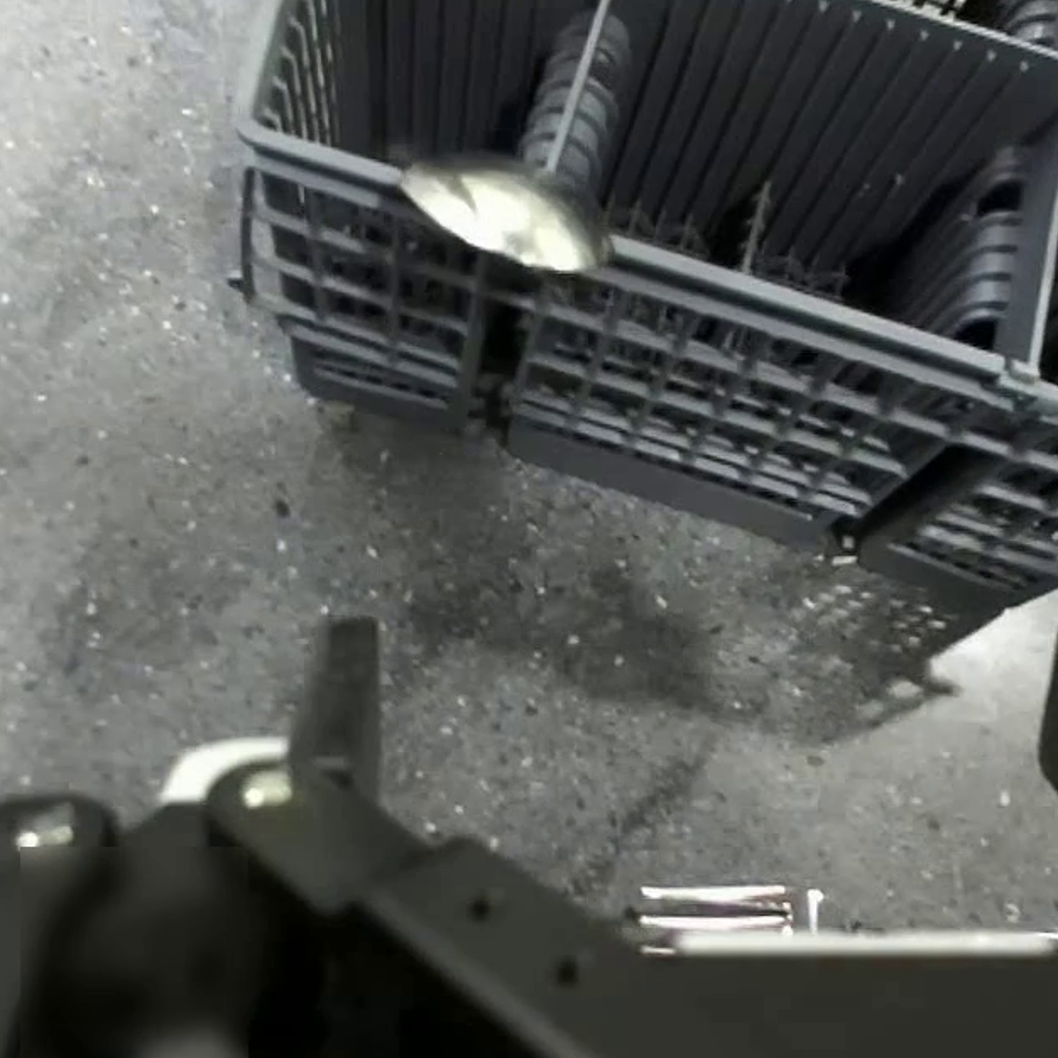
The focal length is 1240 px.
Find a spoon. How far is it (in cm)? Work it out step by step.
Location: (511, 215)
Endpoints: (405, 171), (605, 244)
Size in the image = √((605 - 405)² + (244 - 171)²) = 213 px
True size ≈ 3.6 cm
Distance from the camera = focal length × true size / size in the image = 1240 × 3.6 / 213 = 21.0 cm
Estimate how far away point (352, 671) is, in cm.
13.9
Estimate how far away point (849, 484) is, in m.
0.291
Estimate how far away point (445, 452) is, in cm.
34.4
